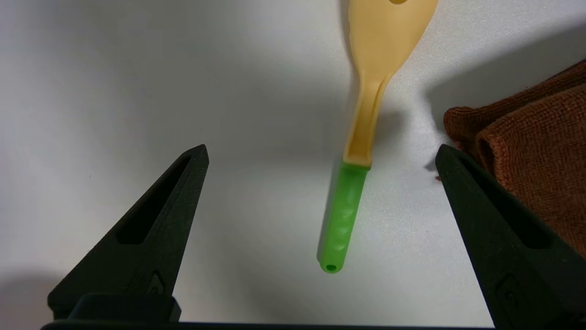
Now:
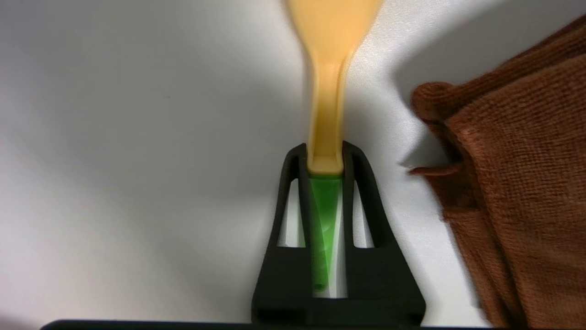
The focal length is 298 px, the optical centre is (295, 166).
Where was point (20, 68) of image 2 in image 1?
[155, 80]
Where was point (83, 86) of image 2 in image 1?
[198, 95]
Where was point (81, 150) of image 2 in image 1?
[183, 144]
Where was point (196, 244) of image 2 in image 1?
[259, 232]
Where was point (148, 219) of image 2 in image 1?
[223, 206]
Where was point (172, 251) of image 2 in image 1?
[237, 237]
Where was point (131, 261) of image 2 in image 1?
[199, 244]
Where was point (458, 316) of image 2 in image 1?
[481, 318]
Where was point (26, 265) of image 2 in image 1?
hidden
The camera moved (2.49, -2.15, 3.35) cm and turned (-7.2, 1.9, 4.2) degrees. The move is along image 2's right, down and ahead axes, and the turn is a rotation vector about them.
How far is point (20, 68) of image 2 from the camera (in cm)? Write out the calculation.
In image 1: (155, 80)
Lens distortion: small
Corrected for the turn = (155, 80) rotated by (7.2, -1.9, -4.2) degrees = (128, 48)
Disparity in x = 128 - 20 = 108 px
Pixels from centre = 128 - 295 = -167 px
Depth = (focal length × move right - pixels from centre × move ahead) / disparity = (298 × 2.49 - (-167) × 3.35) / 108 = (742.02 - (-559.45)) / 108 = 1301.47 / 108 = 12.1 cm
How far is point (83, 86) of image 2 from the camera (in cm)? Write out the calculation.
In image 1: (198, 95)
Lens distortion: small
Corrected for the turn = (198, 95) rotated by (7.2, -1.9, -4.2) degrees = (176, 61)
Disparity in x = 176 - 83 = 93 px
Pixels from centre = 176 - 295 = -119 px
Depth = (focal length × move right - pixels from centre × move ahead) / disparity = (298 × 2.49 - (-119) × 3.35) / 93 = (742.02 - (-398.65)) / 93 = 1140.67 / 93 = 12.3 cm
